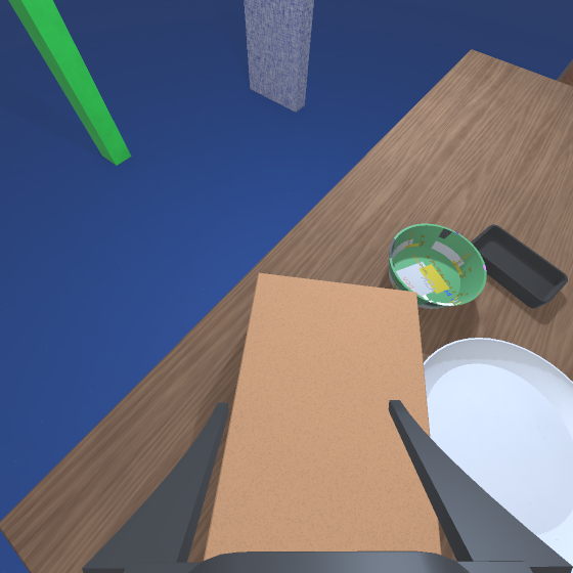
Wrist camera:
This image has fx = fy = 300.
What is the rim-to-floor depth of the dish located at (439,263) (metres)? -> 0.03
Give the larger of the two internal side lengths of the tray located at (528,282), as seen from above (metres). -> 0.09
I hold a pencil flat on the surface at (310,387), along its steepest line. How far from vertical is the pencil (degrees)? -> 90
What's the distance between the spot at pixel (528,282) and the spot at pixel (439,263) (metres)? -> 0.10
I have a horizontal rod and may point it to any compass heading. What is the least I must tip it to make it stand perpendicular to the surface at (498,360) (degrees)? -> 61
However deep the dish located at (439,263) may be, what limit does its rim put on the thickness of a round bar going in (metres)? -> 0.09
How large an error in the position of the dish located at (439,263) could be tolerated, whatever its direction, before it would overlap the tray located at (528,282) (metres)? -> 0.02
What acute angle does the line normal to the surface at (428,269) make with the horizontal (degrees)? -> 90
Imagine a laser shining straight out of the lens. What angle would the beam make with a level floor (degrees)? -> 62
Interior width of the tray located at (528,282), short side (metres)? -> 0.05
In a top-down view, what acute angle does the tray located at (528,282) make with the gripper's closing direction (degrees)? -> 51
